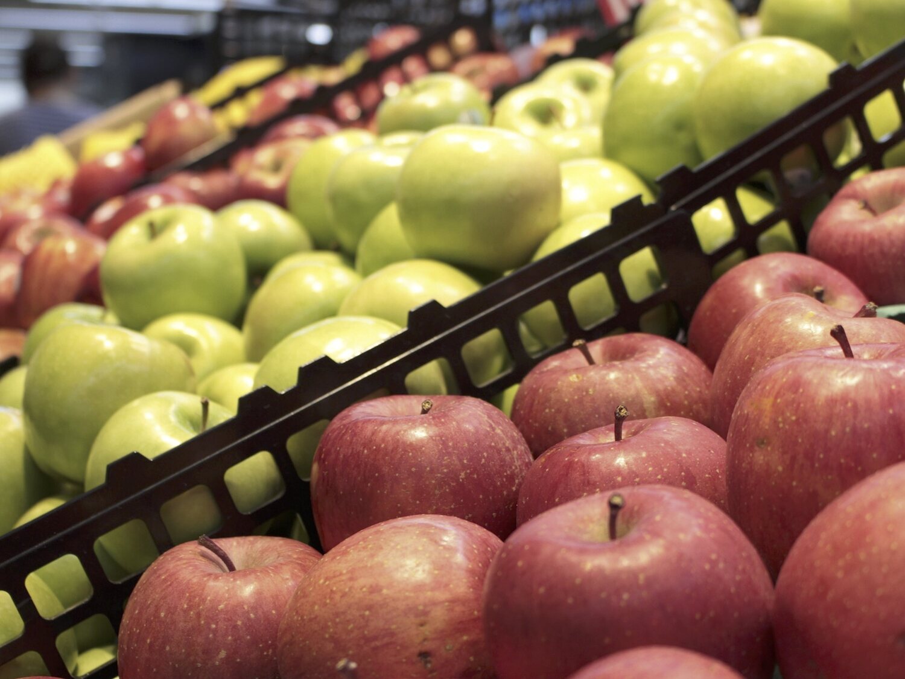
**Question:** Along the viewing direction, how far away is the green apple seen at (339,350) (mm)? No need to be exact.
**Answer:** about 644 mm

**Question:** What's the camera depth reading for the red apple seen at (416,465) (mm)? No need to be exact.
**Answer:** about 530 mm

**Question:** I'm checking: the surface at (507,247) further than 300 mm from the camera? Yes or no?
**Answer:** yes

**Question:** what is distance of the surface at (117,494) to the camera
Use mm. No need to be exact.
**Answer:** about 589 mm

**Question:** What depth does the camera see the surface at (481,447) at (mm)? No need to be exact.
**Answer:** about 541 mm

